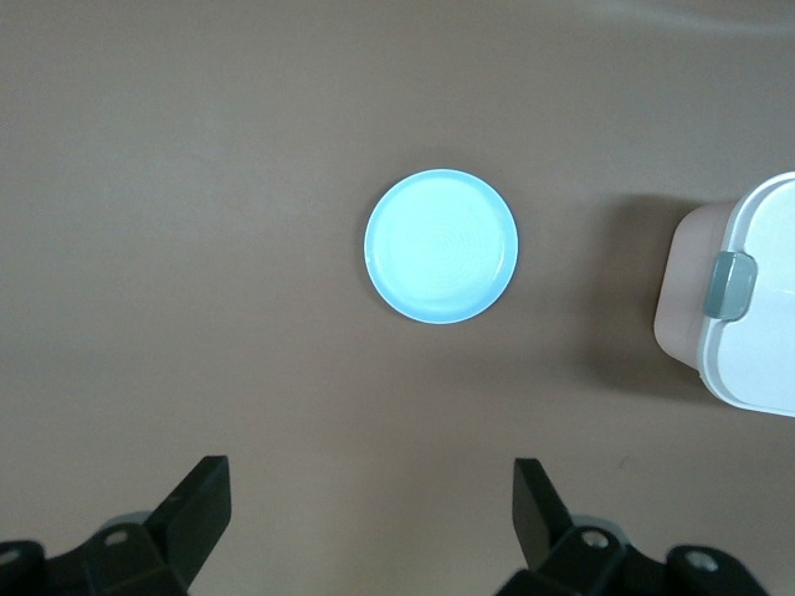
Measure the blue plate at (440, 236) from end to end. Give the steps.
Real size ≈ 18.6 cm
Endpoints: (440, 169), (440, 323)
Size in pixels = 323 - 169 = 154 px
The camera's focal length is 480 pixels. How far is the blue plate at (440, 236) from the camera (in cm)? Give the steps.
Depth = focal length × real size / size in pixels = 480 × 18.6 / 154 = 58.0 cm
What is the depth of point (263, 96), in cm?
56.8
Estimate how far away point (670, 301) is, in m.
0.576
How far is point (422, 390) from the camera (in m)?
0.623
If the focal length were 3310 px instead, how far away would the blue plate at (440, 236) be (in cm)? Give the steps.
Depth = focal length × real size / size in pixels = 3310 × 18.6 / 154 = 399.8 cm
